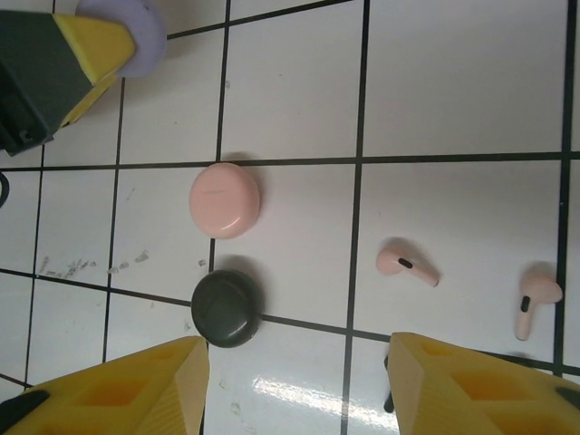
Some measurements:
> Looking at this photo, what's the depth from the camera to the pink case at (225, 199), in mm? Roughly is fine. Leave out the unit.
223
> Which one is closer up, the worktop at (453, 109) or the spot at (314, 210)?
worktop at (453, 109)
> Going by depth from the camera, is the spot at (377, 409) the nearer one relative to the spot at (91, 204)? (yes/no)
yes
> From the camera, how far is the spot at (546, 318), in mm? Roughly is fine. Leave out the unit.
168
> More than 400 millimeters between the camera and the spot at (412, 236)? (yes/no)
no
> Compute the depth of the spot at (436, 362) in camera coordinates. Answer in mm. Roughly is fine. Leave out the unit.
72
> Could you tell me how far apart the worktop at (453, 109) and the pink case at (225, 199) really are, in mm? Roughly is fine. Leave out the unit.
140
